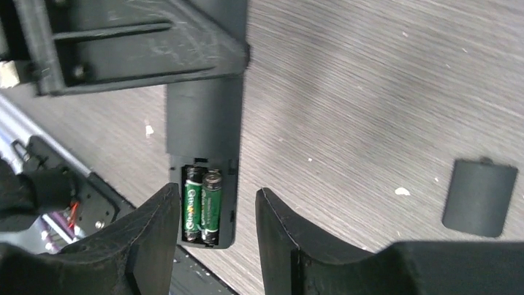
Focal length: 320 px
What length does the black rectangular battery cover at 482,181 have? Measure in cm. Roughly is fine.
Somewhere around 6 cm.

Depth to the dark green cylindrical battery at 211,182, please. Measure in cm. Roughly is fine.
16 cm, roughly.

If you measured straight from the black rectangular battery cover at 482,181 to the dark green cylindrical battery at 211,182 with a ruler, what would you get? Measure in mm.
roughly 219 mm

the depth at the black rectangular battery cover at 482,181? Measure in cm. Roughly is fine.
The depth is 24 cm.

